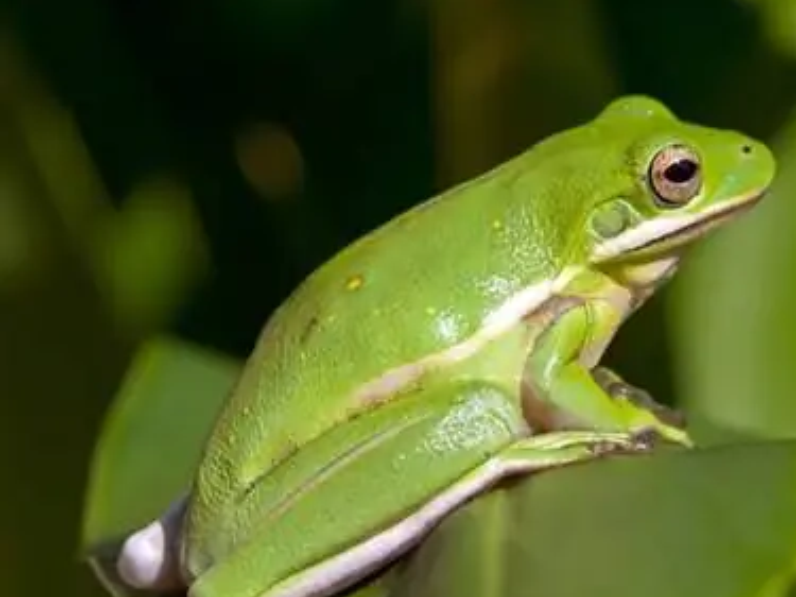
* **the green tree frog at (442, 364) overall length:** 5.2 centimetres
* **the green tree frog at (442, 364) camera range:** 22.7 centimetres
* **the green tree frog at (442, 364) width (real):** 2.0 centimetres
